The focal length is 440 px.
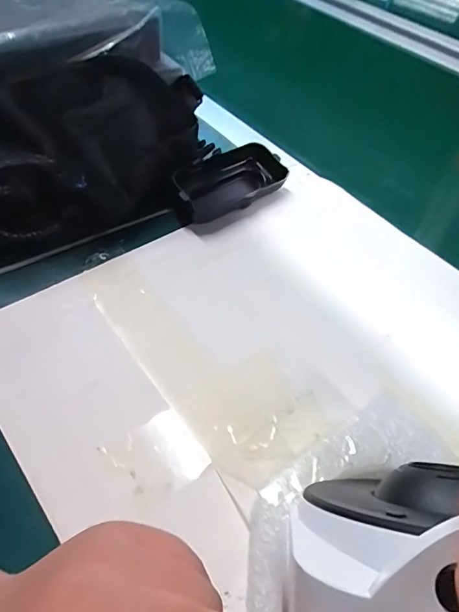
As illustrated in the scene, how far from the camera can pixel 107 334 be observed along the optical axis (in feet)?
0.967

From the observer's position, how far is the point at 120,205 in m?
0.367

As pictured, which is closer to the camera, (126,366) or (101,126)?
(126,366)

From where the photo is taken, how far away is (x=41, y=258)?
0.338 meters

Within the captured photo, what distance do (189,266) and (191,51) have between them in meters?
0.258

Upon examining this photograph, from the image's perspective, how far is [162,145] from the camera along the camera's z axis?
352 millimetres

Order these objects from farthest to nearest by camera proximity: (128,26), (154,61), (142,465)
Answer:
(154,61), (128,26), (142,465)

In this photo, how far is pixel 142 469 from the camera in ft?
0.800

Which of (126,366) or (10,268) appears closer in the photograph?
(126,366)

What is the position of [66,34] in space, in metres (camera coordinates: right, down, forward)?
(-0.143, -0.237, 0.381)

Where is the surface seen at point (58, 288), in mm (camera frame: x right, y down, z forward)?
(-126, -13, 321)

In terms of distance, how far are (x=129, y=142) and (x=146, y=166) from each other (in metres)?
0.023

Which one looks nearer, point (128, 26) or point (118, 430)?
point (118, 430)

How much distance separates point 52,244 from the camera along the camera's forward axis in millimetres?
344

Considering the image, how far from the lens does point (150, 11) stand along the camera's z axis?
41.5 centimetres

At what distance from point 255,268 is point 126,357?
4.78 inches

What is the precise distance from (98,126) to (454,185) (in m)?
0.674

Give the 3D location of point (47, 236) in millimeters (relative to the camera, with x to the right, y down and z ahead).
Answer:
(-144, -54, 343)

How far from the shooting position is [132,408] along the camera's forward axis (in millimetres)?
267

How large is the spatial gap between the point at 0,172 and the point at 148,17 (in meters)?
0.226

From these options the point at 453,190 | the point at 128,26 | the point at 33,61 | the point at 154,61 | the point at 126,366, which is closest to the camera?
the point at 126,366

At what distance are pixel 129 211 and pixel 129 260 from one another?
53mm

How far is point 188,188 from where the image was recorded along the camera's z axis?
37.8 cm
